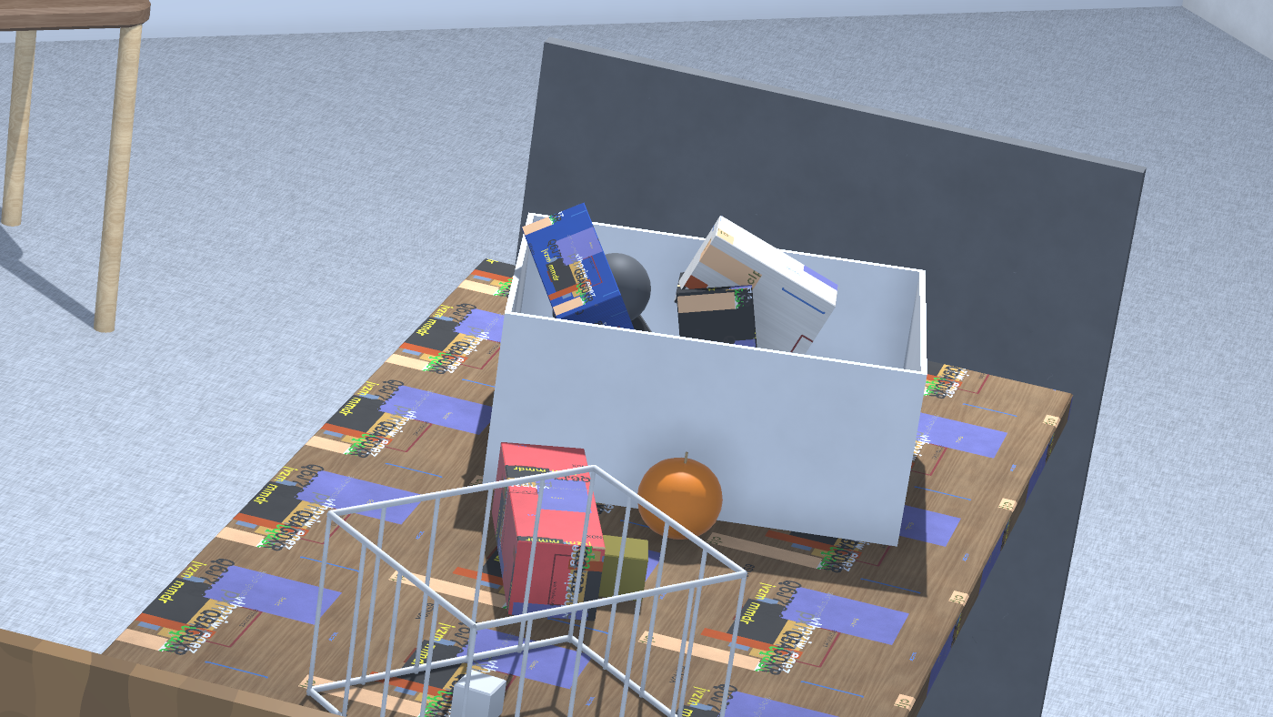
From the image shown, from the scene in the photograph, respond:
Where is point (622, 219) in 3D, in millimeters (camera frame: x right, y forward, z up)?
(-15, 4411, 147)

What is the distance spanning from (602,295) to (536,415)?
12.4 centimetres

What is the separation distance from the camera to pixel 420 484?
375.3 centimetres

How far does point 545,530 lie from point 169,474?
1.70 metres

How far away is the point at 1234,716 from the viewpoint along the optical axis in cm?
493.2

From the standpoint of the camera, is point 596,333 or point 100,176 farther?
point 100,176

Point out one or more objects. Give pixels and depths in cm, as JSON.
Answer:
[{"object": "box", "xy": [576, 269], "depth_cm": 374.9}]

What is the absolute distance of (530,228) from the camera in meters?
3.79

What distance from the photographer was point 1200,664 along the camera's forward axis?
5050 millimetres

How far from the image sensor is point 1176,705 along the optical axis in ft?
16.20

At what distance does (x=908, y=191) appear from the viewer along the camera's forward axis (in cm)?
431.1

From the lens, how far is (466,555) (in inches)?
142.88

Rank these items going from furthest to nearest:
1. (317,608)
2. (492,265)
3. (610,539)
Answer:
(492,265)
(610,539)
(317,608)

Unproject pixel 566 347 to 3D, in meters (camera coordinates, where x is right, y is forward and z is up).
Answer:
(-0.063, 3.712, 0.010)

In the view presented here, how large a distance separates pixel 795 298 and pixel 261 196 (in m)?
2.41

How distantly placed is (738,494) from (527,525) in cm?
28.8

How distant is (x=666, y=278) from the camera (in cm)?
395.5
